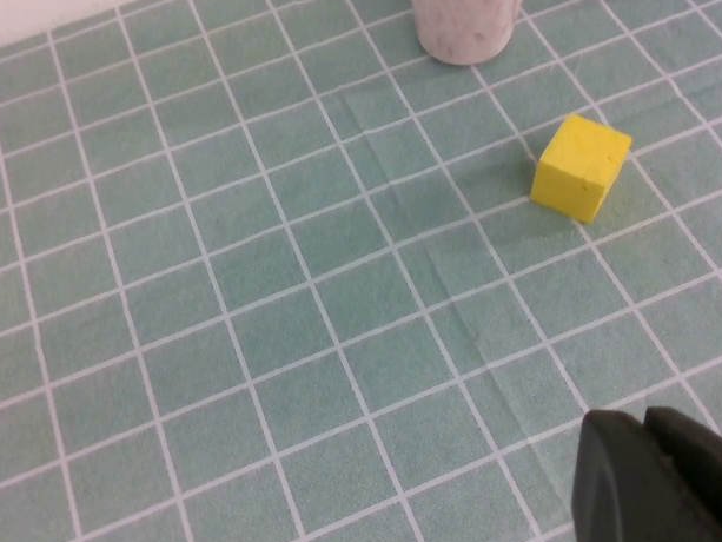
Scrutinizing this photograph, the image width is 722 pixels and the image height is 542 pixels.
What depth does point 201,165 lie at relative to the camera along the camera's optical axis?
0.45m

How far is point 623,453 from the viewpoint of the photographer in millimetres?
97

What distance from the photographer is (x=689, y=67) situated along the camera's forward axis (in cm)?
45.9

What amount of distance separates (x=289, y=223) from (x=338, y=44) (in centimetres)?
14.9

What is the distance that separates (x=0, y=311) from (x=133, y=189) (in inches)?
4.11

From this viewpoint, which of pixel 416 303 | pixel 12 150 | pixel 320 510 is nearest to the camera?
pixel 320 510

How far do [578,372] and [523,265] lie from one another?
67 millimetres

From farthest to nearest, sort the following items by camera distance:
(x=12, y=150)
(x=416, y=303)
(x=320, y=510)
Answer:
(x=12, y=150), (x=416, y=303), (x=320, y=510)

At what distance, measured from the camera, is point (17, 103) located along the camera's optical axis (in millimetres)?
492

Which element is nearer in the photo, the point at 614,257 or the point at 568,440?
the point at 568,440

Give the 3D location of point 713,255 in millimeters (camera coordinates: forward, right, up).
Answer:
(390, 190, 9)

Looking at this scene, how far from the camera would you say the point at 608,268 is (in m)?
0.39

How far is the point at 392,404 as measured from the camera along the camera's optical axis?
0.36 metres

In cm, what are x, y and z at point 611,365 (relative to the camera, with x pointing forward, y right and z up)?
(36.3, 12.7, -4.8)

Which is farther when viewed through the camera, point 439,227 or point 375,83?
point 375,83

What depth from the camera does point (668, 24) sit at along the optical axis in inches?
18.87

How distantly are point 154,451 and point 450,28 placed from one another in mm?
295

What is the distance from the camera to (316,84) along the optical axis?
1.573ft

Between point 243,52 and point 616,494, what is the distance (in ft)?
1.51

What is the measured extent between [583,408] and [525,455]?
0.04 m

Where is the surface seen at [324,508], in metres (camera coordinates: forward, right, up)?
(0.339, -0.017, -0.113)

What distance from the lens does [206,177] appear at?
44.7 cm
